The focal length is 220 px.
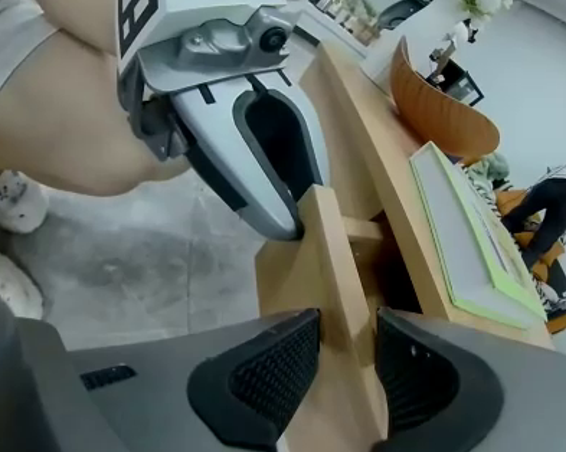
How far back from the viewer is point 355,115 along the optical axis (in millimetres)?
188

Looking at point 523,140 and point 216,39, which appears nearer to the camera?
point 216,39

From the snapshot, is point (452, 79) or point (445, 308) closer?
point (445, 308)

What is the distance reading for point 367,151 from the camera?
16.8 centimetres

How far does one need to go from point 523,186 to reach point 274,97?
2.702 metres

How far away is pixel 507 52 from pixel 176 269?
378.6 cm

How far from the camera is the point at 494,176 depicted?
143.0 centimetres

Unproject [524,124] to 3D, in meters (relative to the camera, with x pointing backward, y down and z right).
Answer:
(-1.243, -1.096, 2.535)

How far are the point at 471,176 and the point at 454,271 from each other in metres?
2.044

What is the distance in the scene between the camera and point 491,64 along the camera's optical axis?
1.476m

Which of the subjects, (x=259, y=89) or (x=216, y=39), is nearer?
(x=216, y=39)

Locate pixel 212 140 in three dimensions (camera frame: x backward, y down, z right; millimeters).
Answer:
(-109, -43, -38)

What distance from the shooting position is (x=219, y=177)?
0.119 metres

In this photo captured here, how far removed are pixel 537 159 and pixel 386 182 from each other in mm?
2718

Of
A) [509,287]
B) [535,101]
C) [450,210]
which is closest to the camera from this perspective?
[509,287]

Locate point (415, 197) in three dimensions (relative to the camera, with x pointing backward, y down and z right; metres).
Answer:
(-0.154, -0.022, 0.107)

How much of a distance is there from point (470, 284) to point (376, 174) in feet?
0.346

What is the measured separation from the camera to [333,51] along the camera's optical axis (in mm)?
307

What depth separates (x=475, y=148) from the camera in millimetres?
209

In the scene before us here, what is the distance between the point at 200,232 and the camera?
1.793 feet

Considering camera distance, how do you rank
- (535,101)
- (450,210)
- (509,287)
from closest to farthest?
(509,287) < (450,210) < (535,101)

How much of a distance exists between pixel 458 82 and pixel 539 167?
1.323m

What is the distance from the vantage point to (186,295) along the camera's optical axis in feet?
1.513
